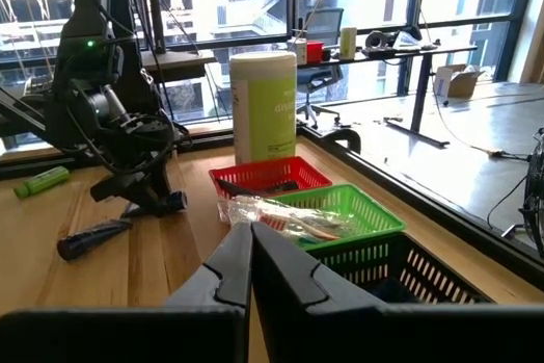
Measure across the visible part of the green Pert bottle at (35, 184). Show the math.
Real size ≈ 9.7 cm
Edges: (16, 193), (67, 170)
Size in the image = √((67 - 16)² + (193 - 170)²) = 56 px
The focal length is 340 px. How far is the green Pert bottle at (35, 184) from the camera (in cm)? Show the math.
Distance from the camera = focal length · real size / size in the image = 340 · 9.7 / 56 = 58.9 cm
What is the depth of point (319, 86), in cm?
329.5
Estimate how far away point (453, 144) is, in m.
2.857
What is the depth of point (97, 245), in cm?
45.3
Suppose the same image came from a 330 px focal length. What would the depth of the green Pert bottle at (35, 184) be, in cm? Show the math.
Distance from the camera = focal length · real size / size in the image = 330 · 9.7 / 56 = 57.2 cm
